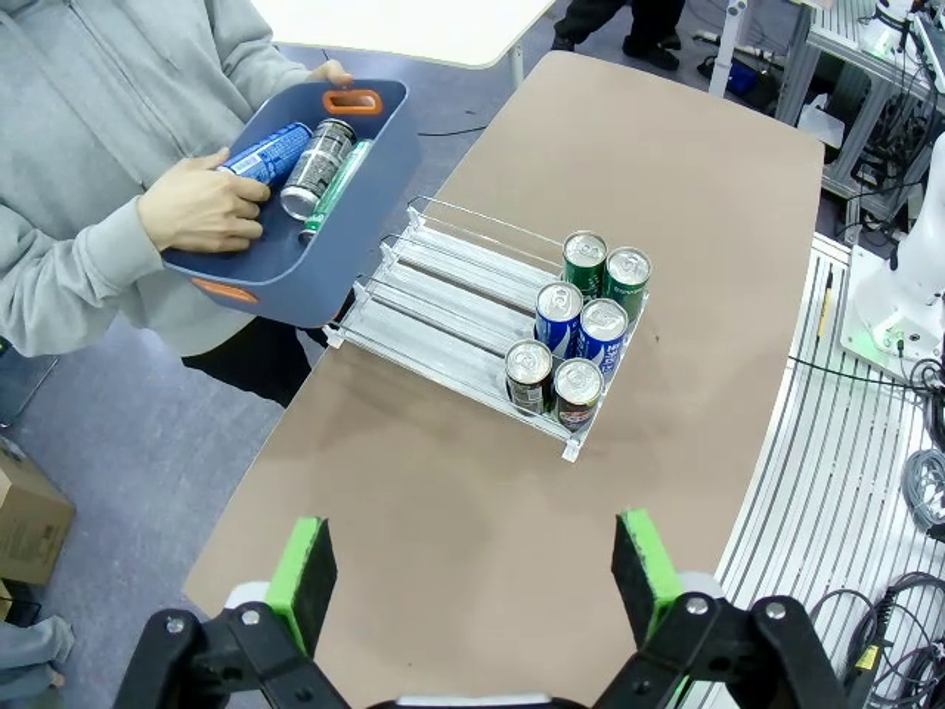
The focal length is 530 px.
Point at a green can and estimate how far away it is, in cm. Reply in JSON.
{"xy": [585, 250], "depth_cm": 59.3}
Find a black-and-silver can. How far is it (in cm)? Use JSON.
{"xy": [332, 141], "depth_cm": 53.8}
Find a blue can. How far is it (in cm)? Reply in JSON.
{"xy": [267, 163], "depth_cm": 52.3}
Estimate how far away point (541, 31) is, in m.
2.42
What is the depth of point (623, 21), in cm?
239.4
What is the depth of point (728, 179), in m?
0.79
